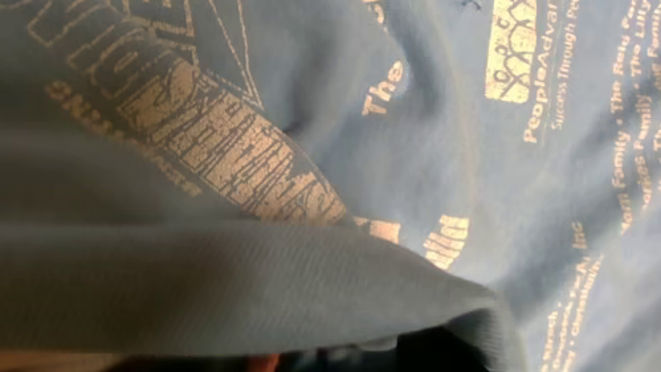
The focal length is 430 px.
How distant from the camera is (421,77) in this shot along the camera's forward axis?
5.01 inches

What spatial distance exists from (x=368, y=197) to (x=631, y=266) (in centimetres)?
14.1

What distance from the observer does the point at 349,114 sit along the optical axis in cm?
12.1

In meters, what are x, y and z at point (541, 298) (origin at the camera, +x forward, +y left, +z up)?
(0.173, -0.083, -0.045)

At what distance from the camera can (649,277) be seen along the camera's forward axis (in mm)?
200

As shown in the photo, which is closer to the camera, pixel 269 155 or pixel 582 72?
pixel 269 155

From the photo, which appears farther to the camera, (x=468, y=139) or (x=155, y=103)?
(x=468, y=139)

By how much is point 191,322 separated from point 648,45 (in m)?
0.189

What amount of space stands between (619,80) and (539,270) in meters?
0.079

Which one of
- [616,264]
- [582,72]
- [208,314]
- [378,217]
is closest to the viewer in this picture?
[208,314]

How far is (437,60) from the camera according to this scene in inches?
5.05

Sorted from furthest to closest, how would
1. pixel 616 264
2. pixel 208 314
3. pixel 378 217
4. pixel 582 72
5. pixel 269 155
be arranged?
1. pixel 616 264
2. pixel 582 72
3. pixel 378 217
4. pixel 269 155
5. pixel 208 314

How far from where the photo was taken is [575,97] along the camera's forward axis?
15.5 cm

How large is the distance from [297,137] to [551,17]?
0.097 m

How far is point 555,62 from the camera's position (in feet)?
0.484

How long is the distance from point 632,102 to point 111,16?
183mm

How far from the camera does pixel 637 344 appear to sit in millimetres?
209

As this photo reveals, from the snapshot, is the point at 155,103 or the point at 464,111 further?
the point at 464,111

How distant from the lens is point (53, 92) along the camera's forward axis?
0.087m

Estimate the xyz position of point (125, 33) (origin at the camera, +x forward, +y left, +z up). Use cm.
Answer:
(8.9, 4.4, 3.2)

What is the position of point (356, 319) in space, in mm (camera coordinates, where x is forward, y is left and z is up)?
(83, -5, -25)

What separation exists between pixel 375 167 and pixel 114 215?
0.071m

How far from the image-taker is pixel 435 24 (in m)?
0.125
